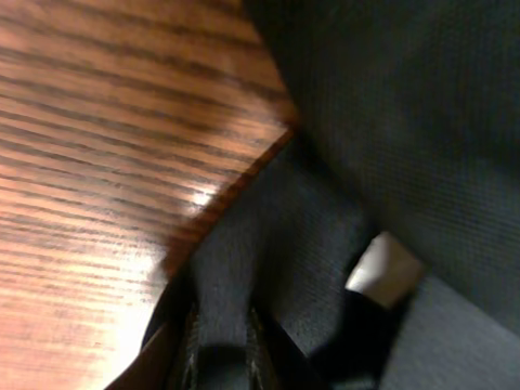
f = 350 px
fingertips—the grey garment at pixel (427,80) distance (cm)?
Answer:
7.4cm.
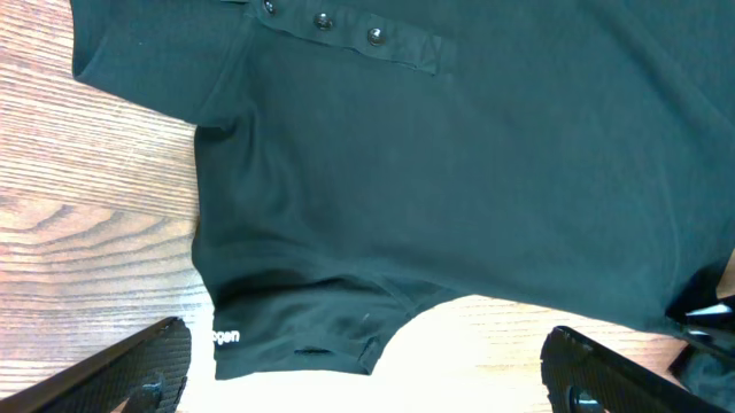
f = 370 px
fingertips—the small white logo at pixel (223,336) distance (cm)?
Answer:
21.2cm.
